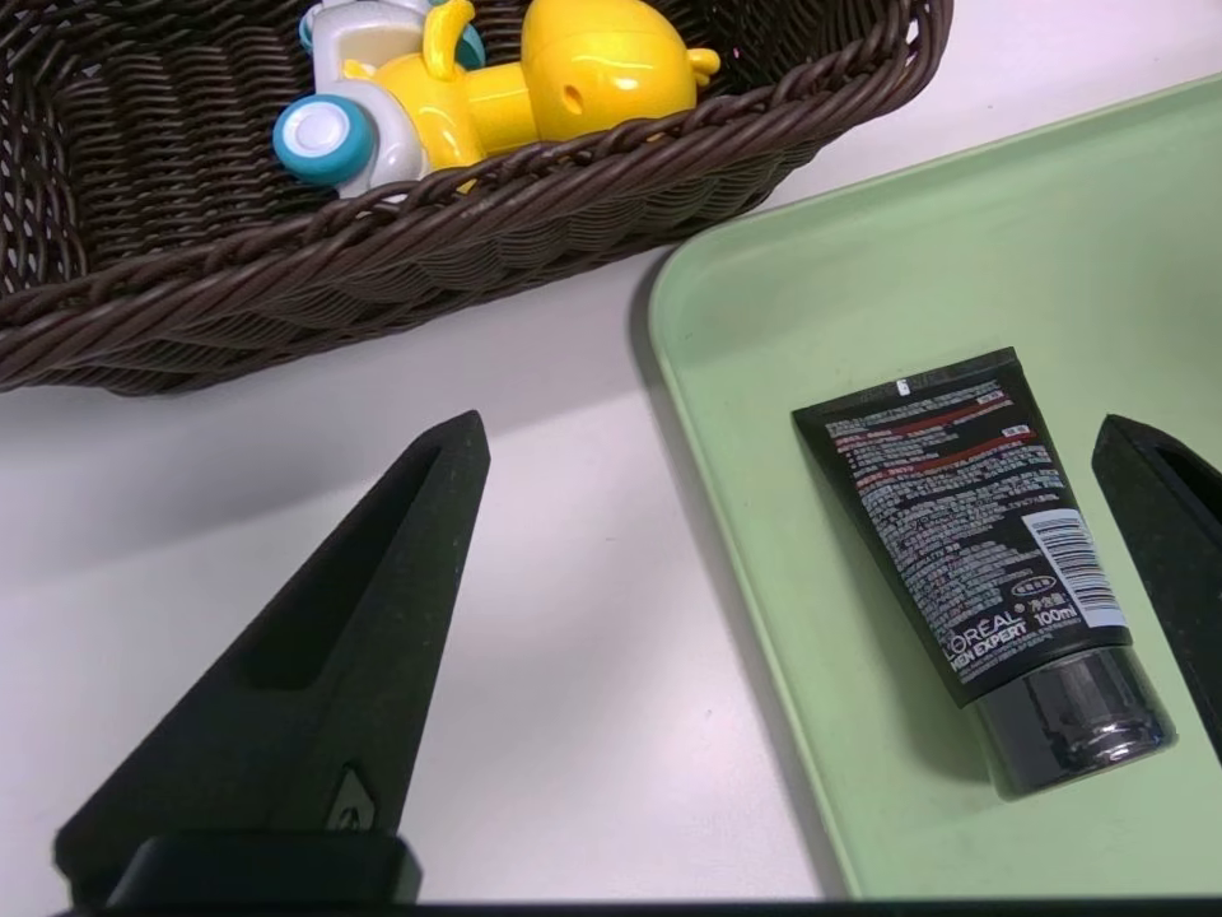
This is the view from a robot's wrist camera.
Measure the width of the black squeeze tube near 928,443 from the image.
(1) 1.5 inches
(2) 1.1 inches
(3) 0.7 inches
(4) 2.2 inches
(4) 2.2 inches
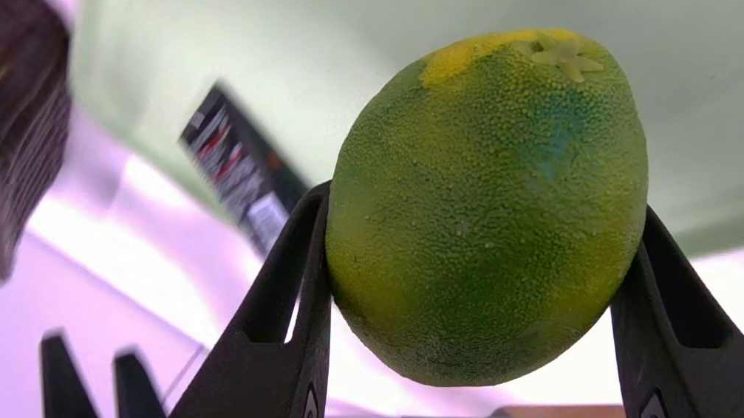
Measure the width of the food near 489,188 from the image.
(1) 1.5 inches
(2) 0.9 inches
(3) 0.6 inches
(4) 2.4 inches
(4) 2.4 inches
